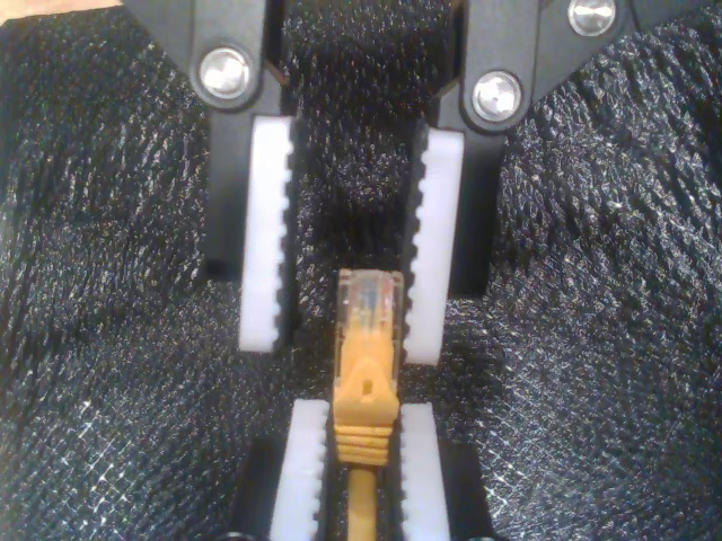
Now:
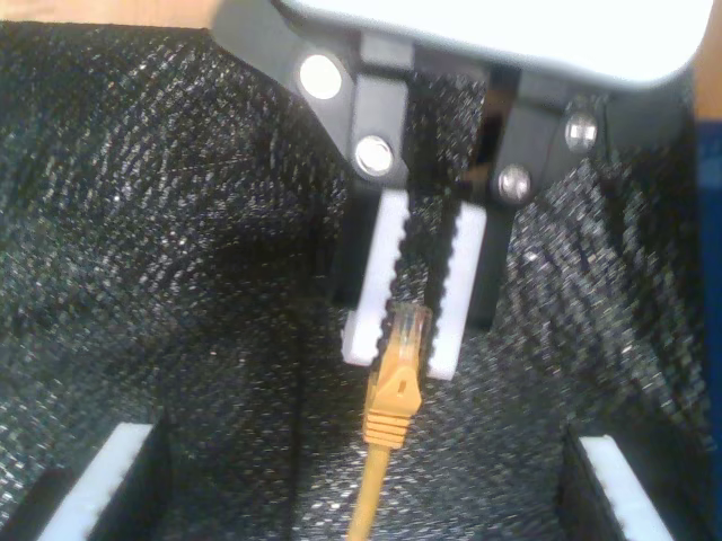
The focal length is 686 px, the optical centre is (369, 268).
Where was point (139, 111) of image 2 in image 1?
[152, 95]
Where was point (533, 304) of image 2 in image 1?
[624, 261]
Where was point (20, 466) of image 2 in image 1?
[71, 493]
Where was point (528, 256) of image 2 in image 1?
[612, 204]
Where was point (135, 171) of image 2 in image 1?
[156, 162]
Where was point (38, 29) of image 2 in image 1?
[43, 23]
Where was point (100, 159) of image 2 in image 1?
[118, 154]
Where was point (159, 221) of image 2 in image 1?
[187, 214]
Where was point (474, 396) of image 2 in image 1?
[564, 375]
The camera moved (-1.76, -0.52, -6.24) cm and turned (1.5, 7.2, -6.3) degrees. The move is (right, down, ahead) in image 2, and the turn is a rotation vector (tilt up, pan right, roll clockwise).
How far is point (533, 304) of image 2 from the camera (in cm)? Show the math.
In image 1: (624, 261)
Lens distortion: small
With the camera's turn undone = (624, 261) rotated by (-1.5, -7.2, 6.3) degrees = (528, 301)
Parallax in x = 528 - 533 = -5 px, too small to triangulate
Depth by eye: about 48.2 cm
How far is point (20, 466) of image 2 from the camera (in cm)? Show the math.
In image 1: (71, 493)
Lens distortion: small
With the camera's turn undone = (71, 493) rotated by (-1.5, -7.2, 6.3) degrees = (-68, 488)
Parallax in x = -68 - 20 = -88 px
Pixels from centre = -68 - 369 = -437 px
Depth = (focal length * move right - pixels from centre * move ahead) / parallax = (686 * (-1.76) - (-437) * (-6.24)) / (-88) = (-1207.36 - 2726.88) / (-88) = -3934.24 / (-88) = 44.7 cm
